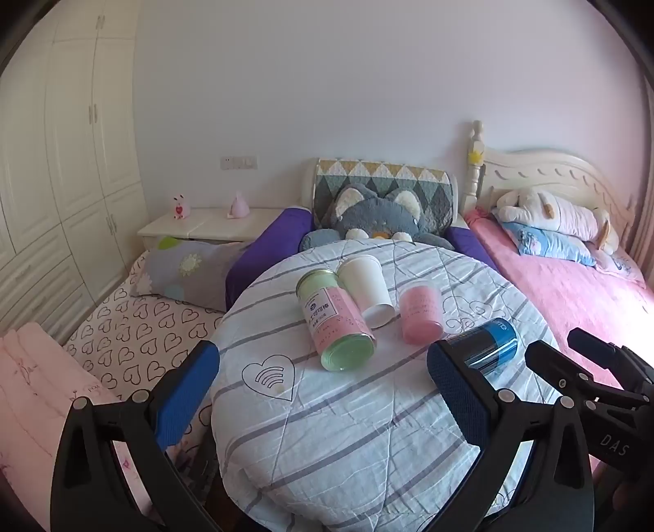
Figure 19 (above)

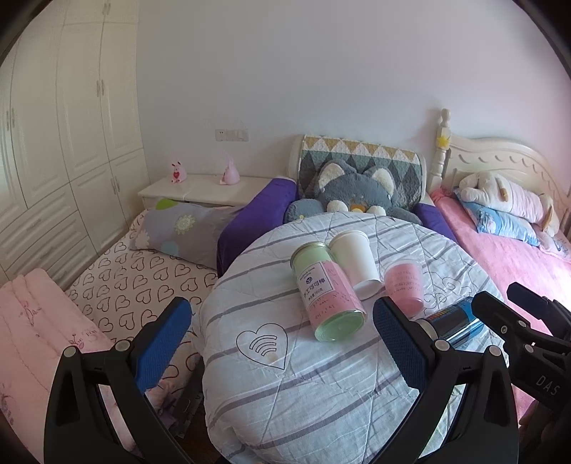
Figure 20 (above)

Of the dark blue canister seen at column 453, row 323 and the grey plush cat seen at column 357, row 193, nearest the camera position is the dark blue canister.
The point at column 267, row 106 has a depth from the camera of 116 cm.
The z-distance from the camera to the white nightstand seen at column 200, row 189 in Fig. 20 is 131 cm.
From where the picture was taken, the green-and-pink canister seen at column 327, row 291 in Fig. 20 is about 24 cm away.
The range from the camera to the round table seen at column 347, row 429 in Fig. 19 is 22 cm.
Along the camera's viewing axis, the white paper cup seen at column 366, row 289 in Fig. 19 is 34 cm out.
